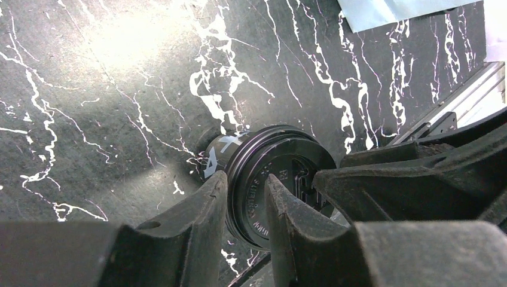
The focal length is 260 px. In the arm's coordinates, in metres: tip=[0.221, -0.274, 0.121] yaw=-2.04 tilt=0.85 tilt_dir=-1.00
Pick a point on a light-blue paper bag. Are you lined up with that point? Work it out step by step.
Light-blue paper bag: at (368, 14)
Where the gripper would land if lowered straight down: (239, 174)
Error right in the picture ≈ 0.191 m
Error up in the picture ≈ 0.136 m
Picture right, in the arm's axes = (cos(yaw), sin(yaw)) = (cos(-2.04), sin(-2.04)) = (-0.452, -0.892)
Picture up, in the arm's axes = (-sin(yaw), cos(yaw)) = (0.892, -0.452)
Move = error right × picture right + error up × picture up = 0.191 × (-0.452, -0.892) + 0.136 × (0.892, -0.452) = (0.035, -0.232) m
New position = tip + move = (0.221, -0.274) + (0.035, -0.232) = (0.256, -0.506) m
Length of the move = √(0.035² + (-0.232)²) = 0.235 m
Lined up (within 0.02 m)? 0.235 ≥ 0.02, so no
